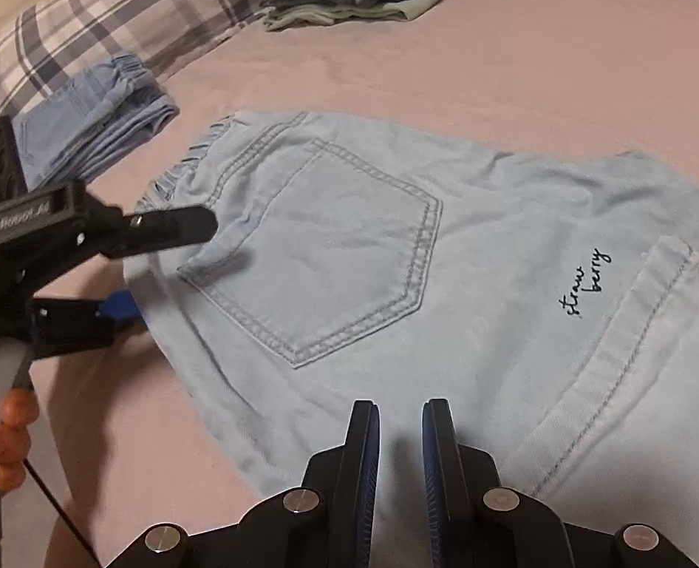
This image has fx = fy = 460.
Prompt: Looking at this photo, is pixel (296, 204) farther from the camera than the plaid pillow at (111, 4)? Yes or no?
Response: No

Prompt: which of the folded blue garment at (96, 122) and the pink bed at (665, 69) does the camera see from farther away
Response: folded blue garment

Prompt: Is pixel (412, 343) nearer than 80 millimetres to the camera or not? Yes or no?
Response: No

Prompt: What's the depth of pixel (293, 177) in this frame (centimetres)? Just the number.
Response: 20.9

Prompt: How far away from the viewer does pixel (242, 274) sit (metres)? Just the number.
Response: 0.187

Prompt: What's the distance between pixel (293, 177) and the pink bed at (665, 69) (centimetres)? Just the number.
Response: 24.6

